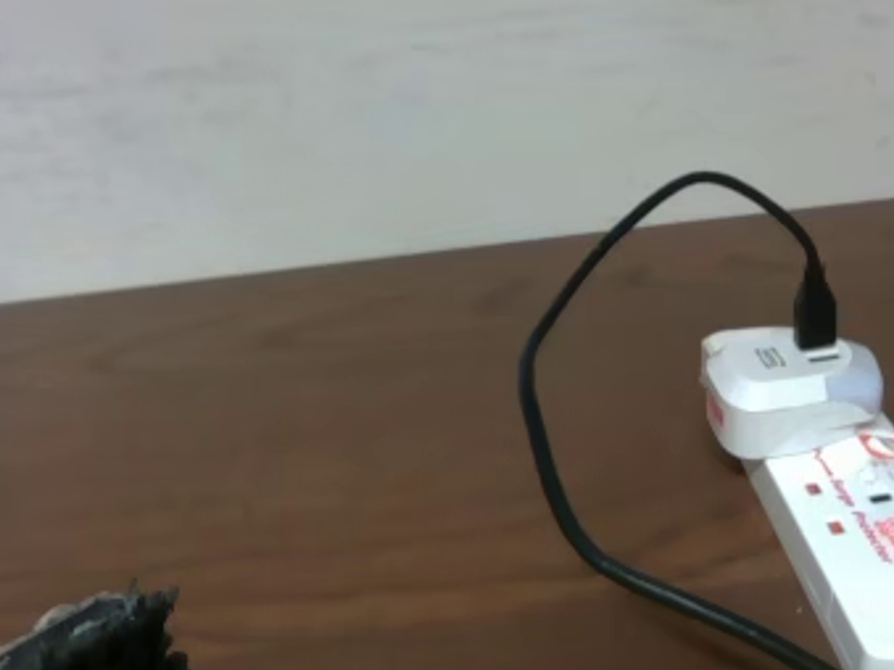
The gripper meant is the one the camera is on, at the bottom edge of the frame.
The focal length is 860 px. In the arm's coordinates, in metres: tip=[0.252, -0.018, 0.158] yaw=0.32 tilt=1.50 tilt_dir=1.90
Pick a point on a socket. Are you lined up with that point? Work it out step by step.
Socket: pixel (882, 539)
Going straight down, the gripper lands: below the picture
Gap right in the picture ≈ 0.097 m
Gap up in the picture ≈ 0.170 m
Picture right, in the arm's axes = (cos(yaw), sin(yaw)) = (cos(0.32), sin(0.32)) = (0.949, 0.315)
Picture up, in the arm's axes = (-sin(yaw), cos(yaw)) = (-0.315, 0.949)
Move = gap right × picture right + gap up × picture up = 0.097 × (0.949, 0.315) + 0.170 × (-0.315, 0.949) = (0.039, 0.192) m
New position = tip + move = (0.252, -0.018) + (0.039, 0.192) = (0.291, 0.174) m
Length of the move = √(0.039² + 0.192²) = 0.196 m
Lined up (within 0.02 m)? 0.196 ≥ 0.02, so no
